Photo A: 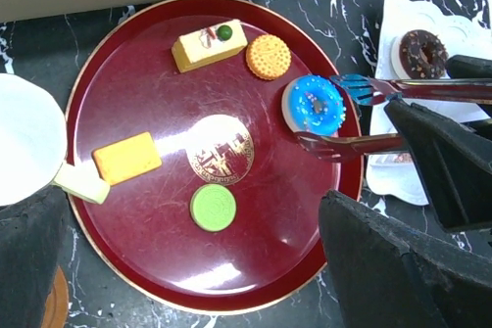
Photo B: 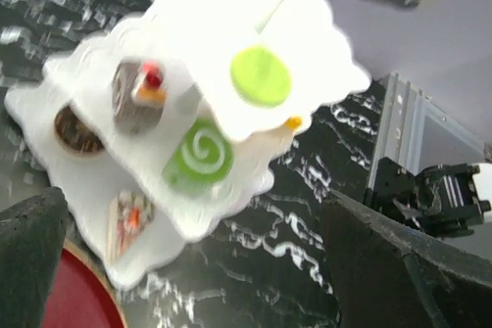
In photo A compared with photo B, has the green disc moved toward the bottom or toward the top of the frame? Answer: toward the bottom
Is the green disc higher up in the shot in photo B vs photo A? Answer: yes
